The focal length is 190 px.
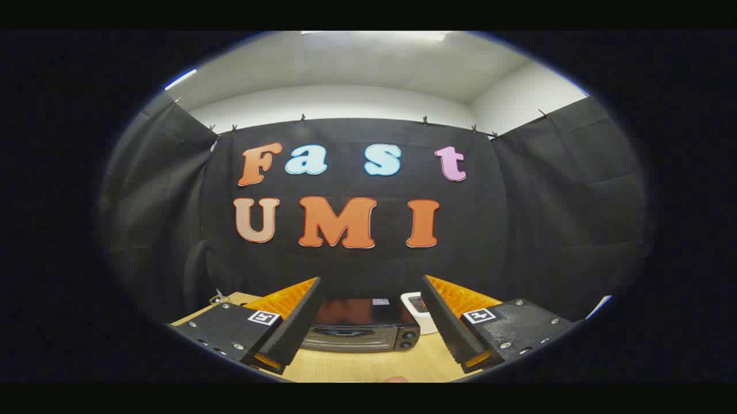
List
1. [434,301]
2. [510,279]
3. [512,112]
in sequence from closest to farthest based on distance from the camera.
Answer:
[434,301] < [510,279] < [512,112]

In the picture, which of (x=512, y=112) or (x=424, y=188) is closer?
(x=424, y=188)

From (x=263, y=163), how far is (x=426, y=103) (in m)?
1.872

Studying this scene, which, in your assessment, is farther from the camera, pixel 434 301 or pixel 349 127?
pixel 349 127

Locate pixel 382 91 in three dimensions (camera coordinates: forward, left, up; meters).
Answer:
(1.684, -0.111, 1.606)

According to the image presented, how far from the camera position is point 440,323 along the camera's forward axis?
0.316ft

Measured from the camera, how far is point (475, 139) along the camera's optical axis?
1.065 meters

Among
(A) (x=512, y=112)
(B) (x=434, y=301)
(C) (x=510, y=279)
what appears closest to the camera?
(B) (x=434, y=301)

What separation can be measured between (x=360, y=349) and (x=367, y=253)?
1.838 feet

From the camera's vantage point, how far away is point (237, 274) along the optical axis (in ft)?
2.926

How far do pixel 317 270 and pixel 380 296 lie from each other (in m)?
0.364

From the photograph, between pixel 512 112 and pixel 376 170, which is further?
pixel 512 112

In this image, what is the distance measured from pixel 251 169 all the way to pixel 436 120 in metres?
1.835

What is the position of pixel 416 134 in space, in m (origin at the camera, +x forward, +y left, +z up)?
(1.029, -0.267, 0.564)

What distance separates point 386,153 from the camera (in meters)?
0.989

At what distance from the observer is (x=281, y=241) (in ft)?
3.003

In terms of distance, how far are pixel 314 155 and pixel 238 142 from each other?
0.644 meters

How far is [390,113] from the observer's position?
165.1cm

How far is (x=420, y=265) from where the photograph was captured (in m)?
0.926

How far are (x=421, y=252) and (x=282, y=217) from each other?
0.765m

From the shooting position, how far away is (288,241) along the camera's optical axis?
0.917 m

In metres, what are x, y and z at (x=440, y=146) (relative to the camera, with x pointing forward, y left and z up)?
(1.024, -0.409, 0.473)

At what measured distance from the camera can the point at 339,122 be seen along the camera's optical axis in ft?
3.288
